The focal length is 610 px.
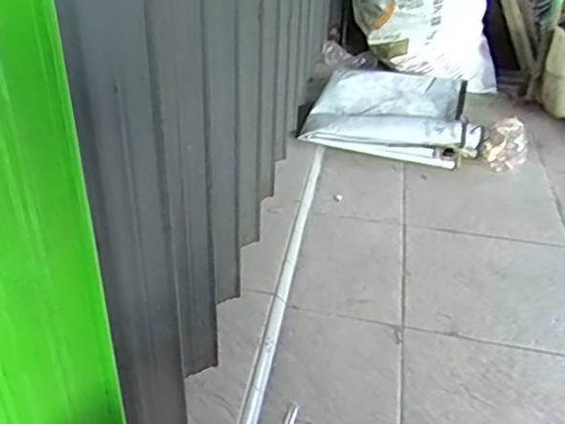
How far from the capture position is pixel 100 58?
409mm

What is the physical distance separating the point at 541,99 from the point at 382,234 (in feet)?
2.20

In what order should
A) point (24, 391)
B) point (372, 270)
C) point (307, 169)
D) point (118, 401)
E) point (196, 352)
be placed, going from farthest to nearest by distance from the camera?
point (307, 169)
point (372, 270)
point (196, 352)
point (118, 401)
point (24, 391)

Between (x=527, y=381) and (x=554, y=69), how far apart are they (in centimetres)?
88.4

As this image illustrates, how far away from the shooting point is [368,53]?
71.37 inches

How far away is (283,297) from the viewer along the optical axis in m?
1.00

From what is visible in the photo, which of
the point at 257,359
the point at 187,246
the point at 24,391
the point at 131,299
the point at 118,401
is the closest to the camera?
the point at 24,391

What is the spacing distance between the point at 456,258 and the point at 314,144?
17.31 inches

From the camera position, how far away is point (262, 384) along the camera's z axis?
84.9cm

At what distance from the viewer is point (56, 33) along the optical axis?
0.919 ft

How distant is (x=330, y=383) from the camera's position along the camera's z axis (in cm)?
87.2

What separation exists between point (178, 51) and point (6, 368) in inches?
12.85

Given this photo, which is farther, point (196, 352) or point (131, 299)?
point (196, 352)

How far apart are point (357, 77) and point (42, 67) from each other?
1.28 m

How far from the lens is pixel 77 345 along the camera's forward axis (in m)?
0.38

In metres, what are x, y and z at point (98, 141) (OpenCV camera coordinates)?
(-0.139, -0.053, 0.444)

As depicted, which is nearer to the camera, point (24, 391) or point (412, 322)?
point (24, 391)

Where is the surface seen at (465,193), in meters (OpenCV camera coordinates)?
(0.362, -0.035, 1.311)

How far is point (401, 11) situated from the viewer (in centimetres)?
159.3

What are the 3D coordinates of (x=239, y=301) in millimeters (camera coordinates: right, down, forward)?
(-70, 142, 962)

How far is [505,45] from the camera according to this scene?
1.74 meters

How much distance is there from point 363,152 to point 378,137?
0.05 metres
